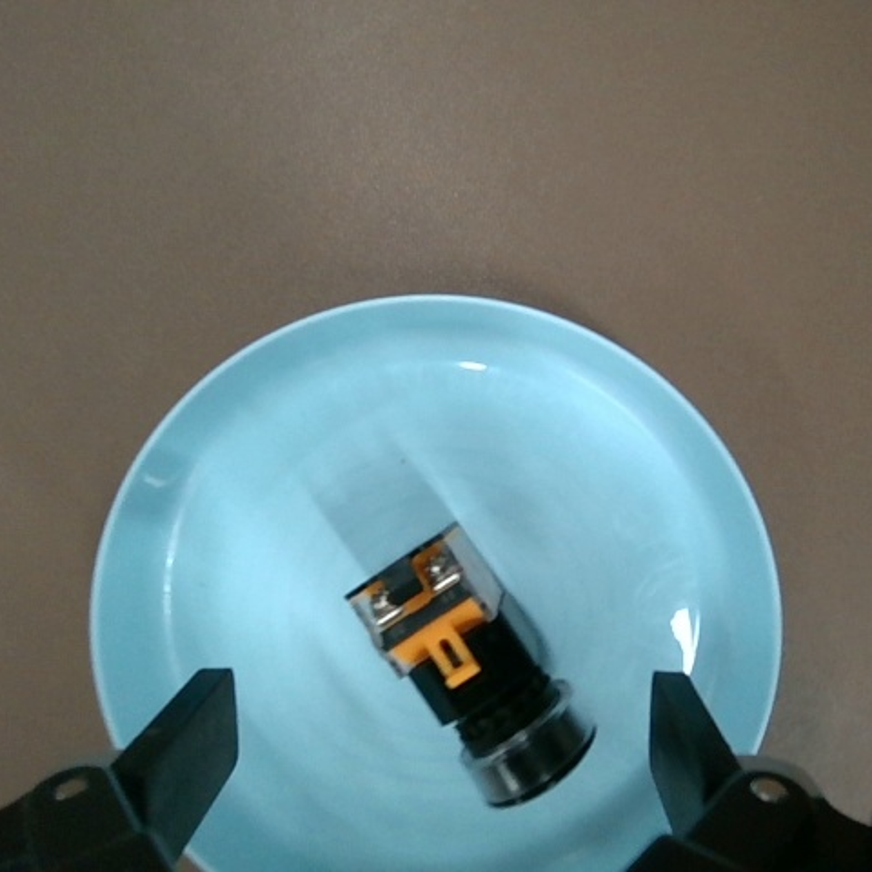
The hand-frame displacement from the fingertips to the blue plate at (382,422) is 1.9 cm left, 6.5 cm up and 3.6 cm forward.
